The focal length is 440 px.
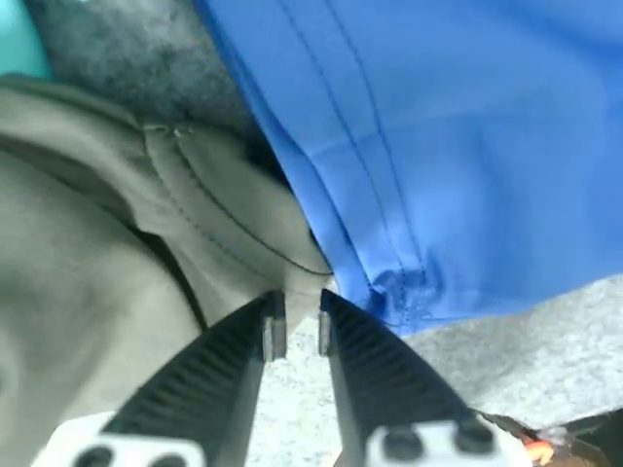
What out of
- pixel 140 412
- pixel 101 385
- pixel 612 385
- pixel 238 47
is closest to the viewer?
pixel 140 412

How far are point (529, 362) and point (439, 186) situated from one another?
0.408 ft

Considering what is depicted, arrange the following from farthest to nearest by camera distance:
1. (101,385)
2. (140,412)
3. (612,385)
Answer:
1. (612,385)
2. (101,385)
3. (140,412)

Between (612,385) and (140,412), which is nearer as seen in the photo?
(140,412)

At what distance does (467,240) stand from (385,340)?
59 mm

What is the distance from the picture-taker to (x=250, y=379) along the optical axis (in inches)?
4.00

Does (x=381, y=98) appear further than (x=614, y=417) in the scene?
No

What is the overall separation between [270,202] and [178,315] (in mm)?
41

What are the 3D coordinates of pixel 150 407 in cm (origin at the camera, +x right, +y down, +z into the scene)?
(-3.1, 3.3, 8.5)

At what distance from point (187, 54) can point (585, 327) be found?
20.1 cm

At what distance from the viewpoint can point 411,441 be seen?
77mm

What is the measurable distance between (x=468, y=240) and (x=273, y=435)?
0.459ft

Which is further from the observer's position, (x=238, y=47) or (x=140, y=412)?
(x=238, y=47)

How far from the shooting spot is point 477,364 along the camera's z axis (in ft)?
0.672

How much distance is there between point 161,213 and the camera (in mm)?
106

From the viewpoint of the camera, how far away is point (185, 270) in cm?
11.9

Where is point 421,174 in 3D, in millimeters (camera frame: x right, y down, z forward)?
(34, -18, 134)

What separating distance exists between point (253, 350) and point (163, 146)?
0.172 feet

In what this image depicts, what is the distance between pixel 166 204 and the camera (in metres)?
0.106

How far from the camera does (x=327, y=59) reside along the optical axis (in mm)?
110

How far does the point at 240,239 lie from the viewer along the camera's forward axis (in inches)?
4.49

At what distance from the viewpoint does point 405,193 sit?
0.136 m

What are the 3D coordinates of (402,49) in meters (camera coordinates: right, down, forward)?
(0.023, -0.047, 0.112)
